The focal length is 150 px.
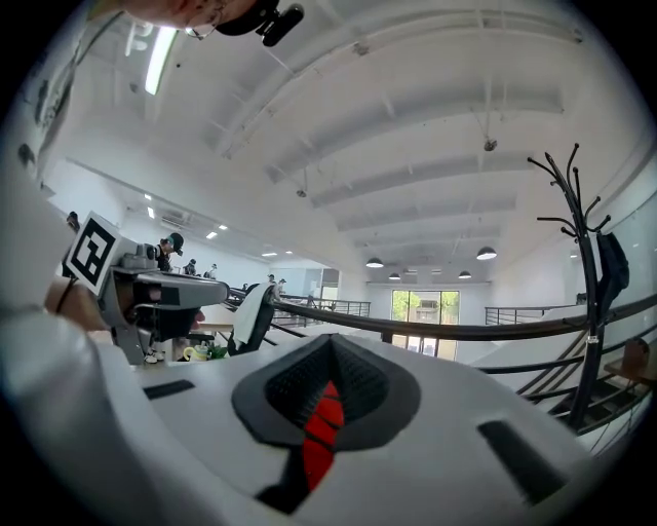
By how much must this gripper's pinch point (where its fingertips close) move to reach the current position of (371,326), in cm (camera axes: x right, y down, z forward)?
(26.4, 37.1, 78.8)

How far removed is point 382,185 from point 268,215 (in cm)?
276.8

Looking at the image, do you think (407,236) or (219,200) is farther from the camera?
(407,236)

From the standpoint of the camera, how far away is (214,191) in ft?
7.787

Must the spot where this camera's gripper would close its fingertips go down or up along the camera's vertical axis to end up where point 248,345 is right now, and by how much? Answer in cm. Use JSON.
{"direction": "down", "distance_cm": 57.8}

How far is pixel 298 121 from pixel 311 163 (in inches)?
33.53

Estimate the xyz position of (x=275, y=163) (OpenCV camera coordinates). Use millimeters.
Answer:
(-1199, -2085, 2997)

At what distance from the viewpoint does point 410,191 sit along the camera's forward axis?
11.173 ft

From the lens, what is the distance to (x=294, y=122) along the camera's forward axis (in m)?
2.021

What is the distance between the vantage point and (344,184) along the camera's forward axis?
11.874ft

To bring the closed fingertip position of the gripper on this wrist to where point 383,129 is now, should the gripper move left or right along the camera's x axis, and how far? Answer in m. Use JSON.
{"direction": "right", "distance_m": 0.832}

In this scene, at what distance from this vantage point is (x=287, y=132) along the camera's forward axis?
219.1cm

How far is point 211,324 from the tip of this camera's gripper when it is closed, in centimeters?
147.8

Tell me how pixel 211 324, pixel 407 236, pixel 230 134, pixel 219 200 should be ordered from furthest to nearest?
pixel 407 236 > pixel 219 200 > pixel 230 134 > pixel 211 324

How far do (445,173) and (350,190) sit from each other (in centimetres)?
224.0

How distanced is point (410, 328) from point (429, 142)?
3042mm

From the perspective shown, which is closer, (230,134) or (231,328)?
(231,328)

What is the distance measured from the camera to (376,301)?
7.284m

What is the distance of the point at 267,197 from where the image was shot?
131.05 inches

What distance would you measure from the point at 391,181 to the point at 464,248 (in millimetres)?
4283

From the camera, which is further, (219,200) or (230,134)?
(219,200)

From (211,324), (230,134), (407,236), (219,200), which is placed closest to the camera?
(211,324)

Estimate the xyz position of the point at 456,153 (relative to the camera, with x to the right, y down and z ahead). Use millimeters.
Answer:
(2378, -1965, 2067)

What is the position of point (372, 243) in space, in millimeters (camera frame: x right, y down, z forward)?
(1732, -576, 6154)

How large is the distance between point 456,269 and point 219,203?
27.843ft

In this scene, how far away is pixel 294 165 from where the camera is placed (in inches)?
115.65

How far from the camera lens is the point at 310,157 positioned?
8.774 ft
